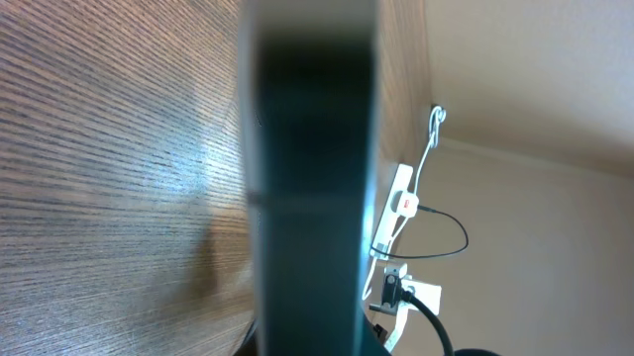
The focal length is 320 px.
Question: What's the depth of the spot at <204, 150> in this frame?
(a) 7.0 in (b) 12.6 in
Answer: (a)

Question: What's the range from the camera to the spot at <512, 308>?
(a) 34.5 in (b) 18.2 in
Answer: (a)

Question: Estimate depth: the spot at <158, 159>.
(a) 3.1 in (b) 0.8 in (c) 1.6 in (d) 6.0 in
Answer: (d)

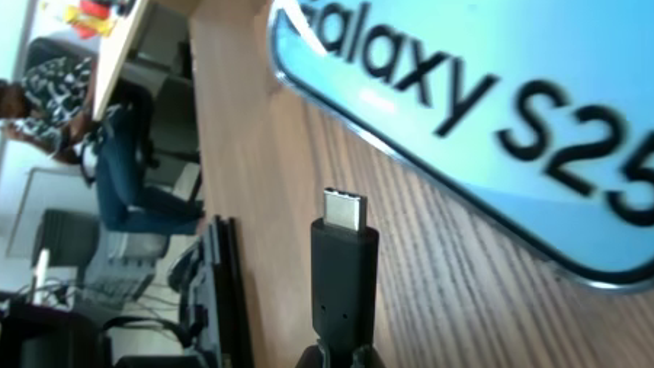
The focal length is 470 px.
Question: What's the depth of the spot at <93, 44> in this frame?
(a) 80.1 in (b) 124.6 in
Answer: (a)

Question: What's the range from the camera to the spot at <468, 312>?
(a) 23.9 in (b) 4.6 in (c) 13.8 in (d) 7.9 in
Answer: (d)

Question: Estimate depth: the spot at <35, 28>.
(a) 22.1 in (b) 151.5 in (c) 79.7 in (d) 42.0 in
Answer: (c)

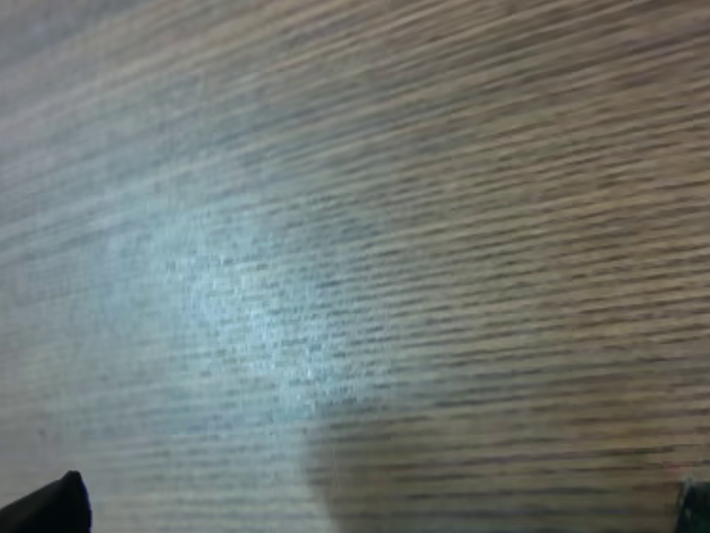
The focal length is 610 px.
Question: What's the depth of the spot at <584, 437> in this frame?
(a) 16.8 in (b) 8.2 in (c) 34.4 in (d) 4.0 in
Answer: (d)

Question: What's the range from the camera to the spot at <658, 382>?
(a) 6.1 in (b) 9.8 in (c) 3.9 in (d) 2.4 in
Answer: (c)

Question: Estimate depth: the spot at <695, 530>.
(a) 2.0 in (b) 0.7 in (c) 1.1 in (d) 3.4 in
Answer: (d)

